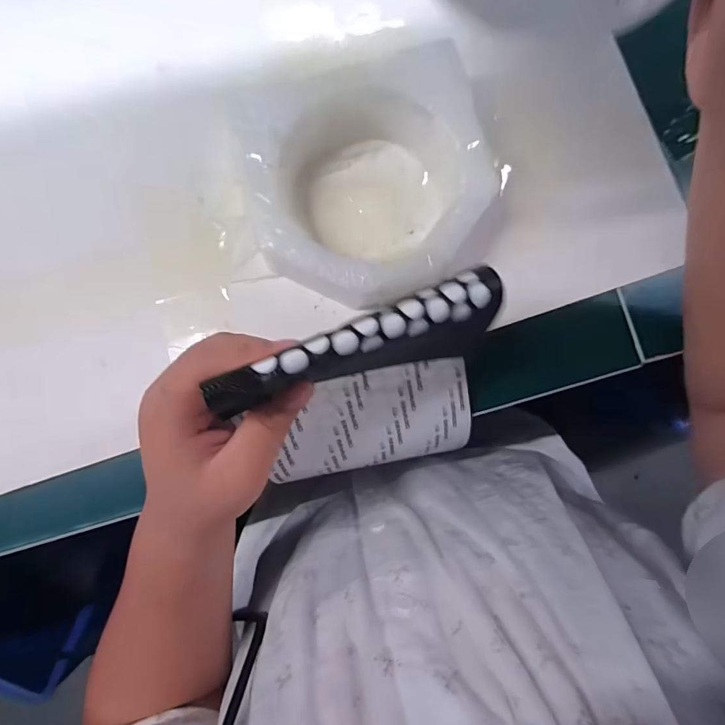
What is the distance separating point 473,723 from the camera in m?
0.162

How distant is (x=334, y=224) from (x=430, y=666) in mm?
256

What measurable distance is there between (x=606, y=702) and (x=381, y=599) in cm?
10.5

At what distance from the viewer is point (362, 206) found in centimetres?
29.4

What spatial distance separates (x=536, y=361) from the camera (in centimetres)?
35.3

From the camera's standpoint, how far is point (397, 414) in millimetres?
256

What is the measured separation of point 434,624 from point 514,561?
0.167 ft

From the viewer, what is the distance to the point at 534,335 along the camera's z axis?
0.351 metres

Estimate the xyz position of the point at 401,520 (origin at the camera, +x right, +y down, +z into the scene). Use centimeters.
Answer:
(2.7, 11.0, 28.8)

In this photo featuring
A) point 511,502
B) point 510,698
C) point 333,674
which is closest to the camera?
point 510,698

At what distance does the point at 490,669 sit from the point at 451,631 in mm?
24

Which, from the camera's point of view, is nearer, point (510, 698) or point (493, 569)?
point (510, 698)

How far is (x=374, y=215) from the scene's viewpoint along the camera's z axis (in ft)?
0.962

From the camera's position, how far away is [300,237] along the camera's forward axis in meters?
0.244

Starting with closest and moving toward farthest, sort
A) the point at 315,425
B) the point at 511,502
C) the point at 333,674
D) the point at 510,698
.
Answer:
1. the point at 510,698
2. the point at 333,674
3. the point at 315,425
4. the point at 511,502

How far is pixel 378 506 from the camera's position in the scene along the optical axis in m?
0.322

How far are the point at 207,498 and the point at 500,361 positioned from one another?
271mm

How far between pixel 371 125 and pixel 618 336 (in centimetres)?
22.0

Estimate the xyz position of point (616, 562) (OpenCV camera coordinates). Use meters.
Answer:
(0.127, 0.101, 0.208)

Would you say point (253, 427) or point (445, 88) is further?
point (445, 88)

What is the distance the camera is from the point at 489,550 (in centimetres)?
22.3

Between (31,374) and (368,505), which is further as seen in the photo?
(368,505)

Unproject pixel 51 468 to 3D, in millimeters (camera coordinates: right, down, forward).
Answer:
(-197, 68, 263)
